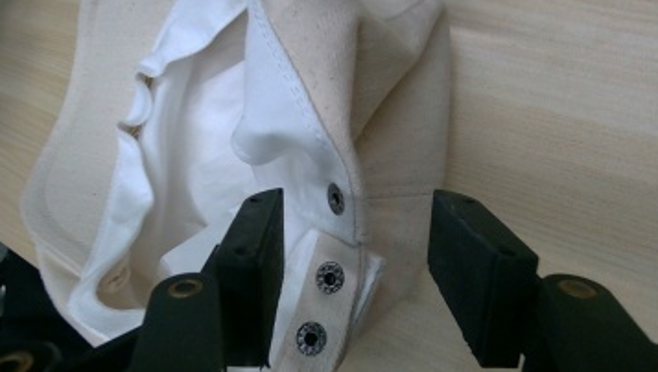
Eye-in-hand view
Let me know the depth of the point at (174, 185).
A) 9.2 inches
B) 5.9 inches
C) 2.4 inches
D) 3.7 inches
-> A) 9.2 inches
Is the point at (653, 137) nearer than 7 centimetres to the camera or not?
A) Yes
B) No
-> B) No
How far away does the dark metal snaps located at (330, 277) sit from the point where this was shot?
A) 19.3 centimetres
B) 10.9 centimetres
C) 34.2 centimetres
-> B) 10.9 centimetres
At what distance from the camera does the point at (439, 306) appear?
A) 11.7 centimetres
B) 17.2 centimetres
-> B) 17.2 centimetres
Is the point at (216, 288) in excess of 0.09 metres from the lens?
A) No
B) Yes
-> A) No
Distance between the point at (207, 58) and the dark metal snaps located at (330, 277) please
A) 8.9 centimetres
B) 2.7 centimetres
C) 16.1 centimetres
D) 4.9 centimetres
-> C) 16.1 centimetres
